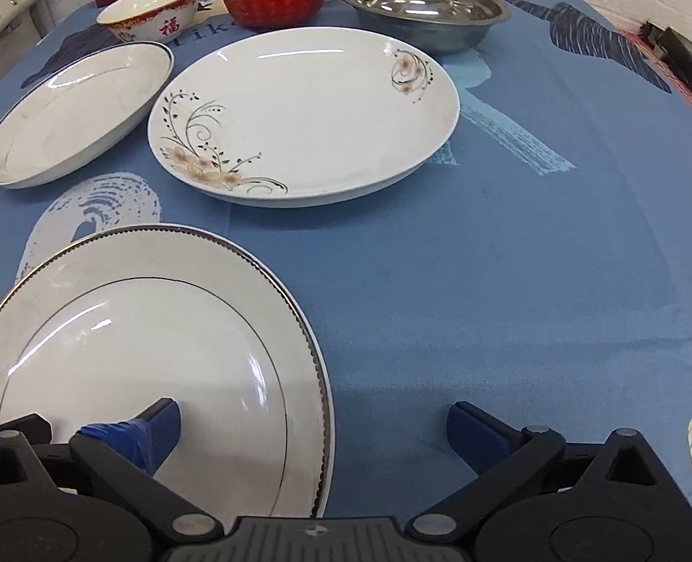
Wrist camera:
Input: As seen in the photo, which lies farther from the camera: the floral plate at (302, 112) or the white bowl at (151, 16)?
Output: the white bowl
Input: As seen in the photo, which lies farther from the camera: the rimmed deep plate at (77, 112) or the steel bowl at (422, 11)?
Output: the steel bowl
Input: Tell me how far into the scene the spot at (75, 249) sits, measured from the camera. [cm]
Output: 16.5 cm
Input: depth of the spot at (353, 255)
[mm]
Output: 195 mm
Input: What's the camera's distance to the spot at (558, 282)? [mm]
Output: 188 mm
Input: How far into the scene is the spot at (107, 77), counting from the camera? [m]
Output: 0.288 m
